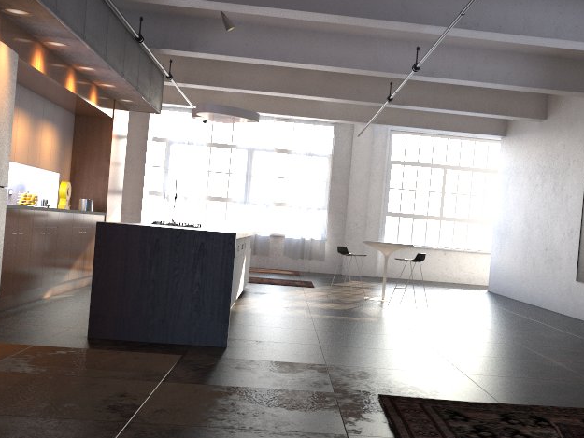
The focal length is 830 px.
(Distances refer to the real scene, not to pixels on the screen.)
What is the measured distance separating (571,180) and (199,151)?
10.1m

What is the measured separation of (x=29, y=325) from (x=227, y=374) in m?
2.56

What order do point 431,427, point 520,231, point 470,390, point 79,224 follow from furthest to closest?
point 520,231 > point 79,224 > point 470,390 > point 431,427

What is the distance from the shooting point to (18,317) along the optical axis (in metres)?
7.92

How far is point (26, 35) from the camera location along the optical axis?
27.3 ft

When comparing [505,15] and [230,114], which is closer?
[505,15]

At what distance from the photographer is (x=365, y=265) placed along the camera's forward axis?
20.7m

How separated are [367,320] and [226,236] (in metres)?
3.49

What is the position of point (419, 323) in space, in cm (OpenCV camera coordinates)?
(157, 129, 1008)

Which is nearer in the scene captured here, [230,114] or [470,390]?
[470,390]

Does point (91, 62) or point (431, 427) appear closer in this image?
point (431, 427)

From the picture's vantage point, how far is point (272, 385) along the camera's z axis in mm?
5441

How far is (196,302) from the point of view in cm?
698

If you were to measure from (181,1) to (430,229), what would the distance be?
1279 cm

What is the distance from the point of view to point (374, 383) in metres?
5.75

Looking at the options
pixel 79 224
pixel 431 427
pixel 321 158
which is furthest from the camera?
pixel 321 158

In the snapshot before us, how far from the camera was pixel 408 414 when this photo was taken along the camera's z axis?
473cm

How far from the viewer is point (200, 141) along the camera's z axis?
68.0 ft

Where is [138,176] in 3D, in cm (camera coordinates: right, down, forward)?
(-321, -88, 1786)

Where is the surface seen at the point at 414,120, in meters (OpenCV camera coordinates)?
(2.68, -2.17, 18.02)

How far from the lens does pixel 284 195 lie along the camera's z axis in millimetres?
20850

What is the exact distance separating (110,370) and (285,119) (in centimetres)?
1569

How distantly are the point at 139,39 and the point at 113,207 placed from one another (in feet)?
10.1
